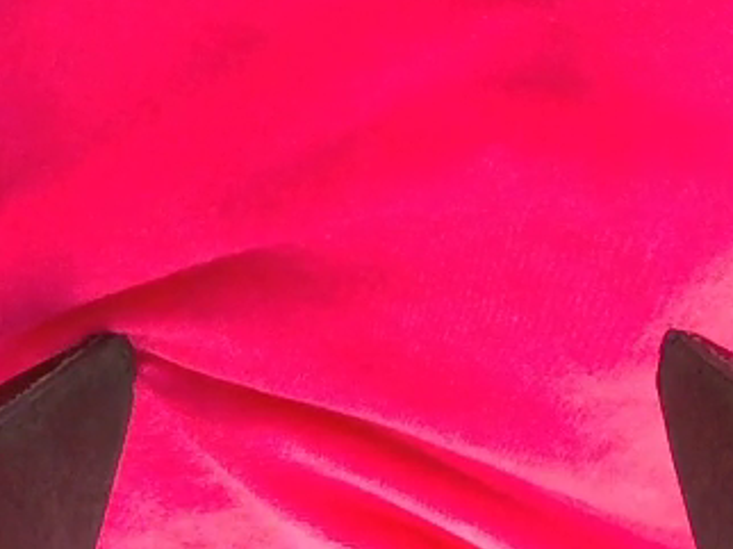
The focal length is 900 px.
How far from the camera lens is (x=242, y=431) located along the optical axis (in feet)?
0.523

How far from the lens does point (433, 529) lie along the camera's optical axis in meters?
0.178

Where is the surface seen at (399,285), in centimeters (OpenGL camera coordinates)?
(0.5, -0.2, -15.1)

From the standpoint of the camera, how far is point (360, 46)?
5.20 inches

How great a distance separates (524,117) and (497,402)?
0.178 ft

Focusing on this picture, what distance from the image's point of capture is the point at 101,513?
0.136m

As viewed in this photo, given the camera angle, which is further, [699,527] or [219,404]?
[219,404]

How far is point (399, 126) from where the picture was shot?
13.8cm

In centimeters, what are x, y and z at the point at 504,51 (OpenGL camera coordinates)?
(2.1, 3.4, -13.6)

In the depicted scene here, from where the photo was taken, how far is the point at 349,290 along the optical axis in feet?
0.492

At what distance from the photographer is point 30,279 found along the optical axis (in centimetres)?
13.9

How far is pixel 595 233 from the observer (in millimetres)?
151

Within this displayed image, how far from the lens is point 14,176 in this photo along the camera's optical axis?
5.33 inches

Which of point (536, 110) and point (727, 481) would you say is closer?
point (727, 481)

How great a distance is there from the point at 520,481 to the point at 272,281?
0.066 meters

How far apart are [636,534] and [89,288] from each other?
121mm

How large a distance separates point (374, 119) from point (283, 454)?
64 millimetres

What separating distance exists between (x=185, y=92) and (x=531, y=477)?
0.099 meters

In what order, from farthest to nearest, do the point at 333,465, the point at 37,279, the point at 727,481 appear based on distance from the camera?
the point at 333,465, the point at 37,279, the point at 727,481

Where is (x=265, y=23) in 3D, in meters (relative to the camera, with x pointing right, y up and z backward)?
(-0.015, 0.037, -0.130)

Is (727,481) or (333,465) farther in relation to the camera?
(333,465)

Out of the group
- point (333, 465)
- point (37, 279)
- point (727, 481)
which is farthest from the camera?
point (333, 465)
